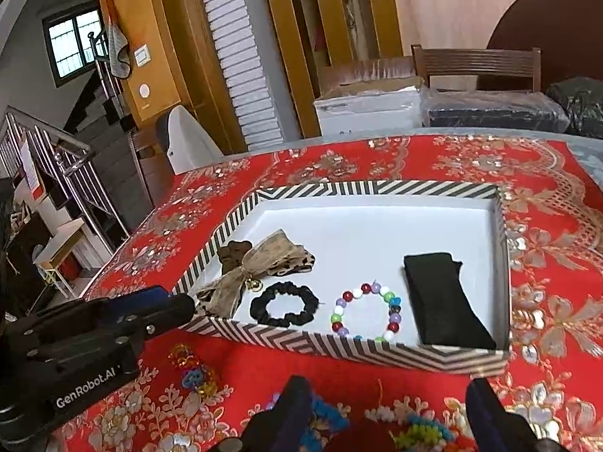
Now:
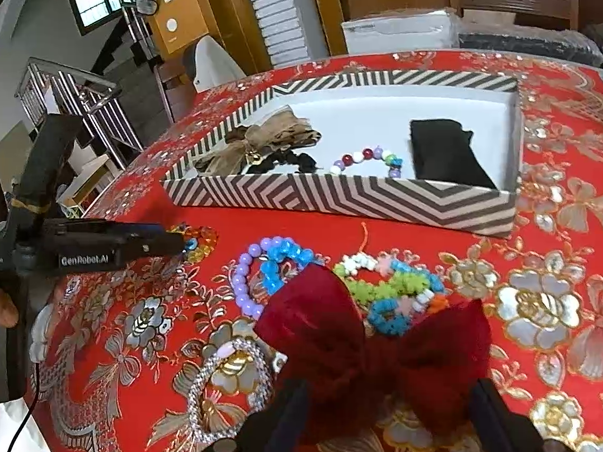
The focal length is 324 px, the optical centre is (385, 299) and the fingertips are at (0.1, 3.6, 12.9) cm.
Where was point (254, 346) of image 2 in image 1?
out of view
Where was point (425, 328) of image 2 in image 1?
out of view
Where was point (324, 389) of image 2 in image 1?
out of view
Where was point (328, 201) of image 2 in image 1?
[341, 353]
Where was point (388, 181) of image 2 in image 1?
[399, 346]
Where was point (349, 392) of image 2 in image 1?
out of view
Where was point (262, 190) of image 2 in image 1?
[275, 338]
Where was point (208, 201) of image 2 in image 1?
[216, 334]
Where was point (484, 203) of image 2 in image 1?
[482, 359]
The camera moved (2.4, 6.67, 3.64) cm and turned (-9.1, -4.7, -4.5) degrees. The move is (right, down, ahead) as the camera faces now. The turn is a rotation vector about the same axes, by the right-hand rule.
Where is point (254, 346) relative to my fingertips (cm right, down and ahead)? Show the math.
In image 1: out of view, so can't triangulate
Estimated depth ≈ 16.6 cm
Right of the camera ≈ -7.2 cm
Down from the camera ≈ 2.6 cm
From the fingertips = (right, down, depth) - fingertips = (-7.2, 2.6, 16.6) - (0.1, 3.6, 12.9) = (-7.3, -1.0, 3.7) cm
Would the fingertips close on that exact spot? no
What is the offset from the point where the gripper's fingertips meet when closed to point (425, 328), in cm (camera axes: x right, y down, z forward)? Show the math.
In image 1: out of view, so can't triangulate
Estimated depth ≈ 14.3 cm
Right of the camera = (x - centre x) × depth / focal length = (425 - 385) × 14.3 / 324 = 1.8 cm
Down from the camera = (y - centre y) × depth / focal length = (328 - 299) × 14.3 / 324 = 1.3 cm
From the fingertips = (right, down, depth) - fingertips = (1.8, 1.3, 14.3) - (0.1, 3.6, 12.9) = (1.7, -2.3, 1.4) cm
Would the fingertips close on that exact spot? no
